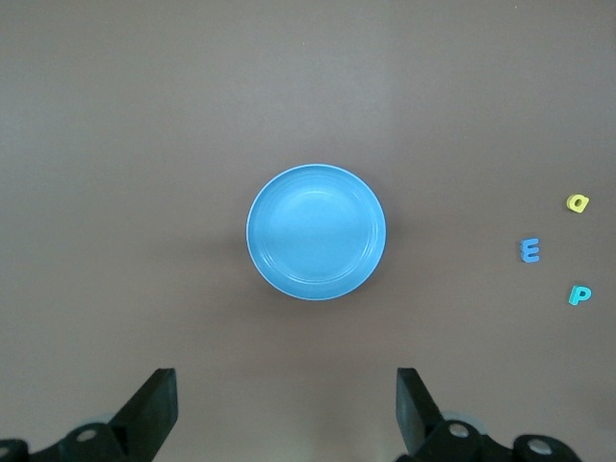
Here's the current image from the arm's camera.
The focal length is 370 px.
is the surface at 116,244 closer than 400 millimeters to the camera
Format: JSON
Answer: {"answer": false}
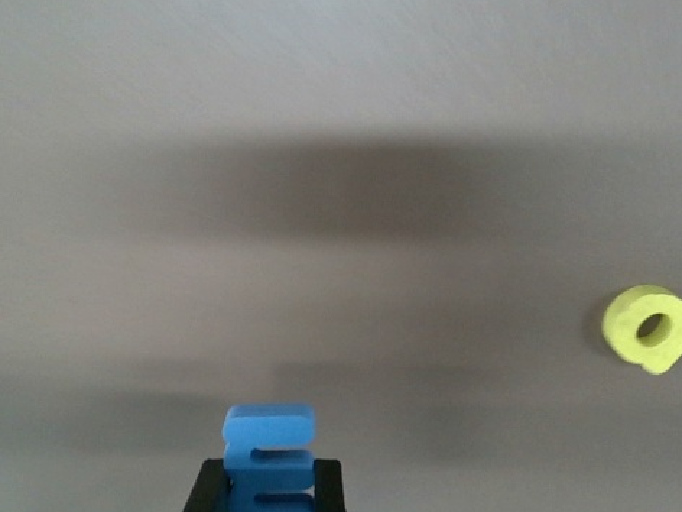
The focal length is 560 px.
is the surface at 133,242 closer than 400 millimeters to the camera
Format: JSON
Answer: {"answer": true}
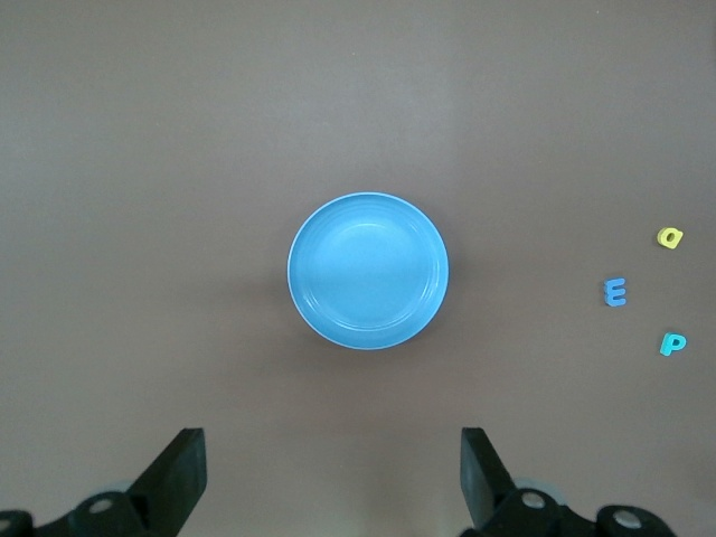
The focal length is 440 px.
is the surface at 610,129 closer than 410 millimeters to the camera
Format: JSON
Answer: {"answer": false}
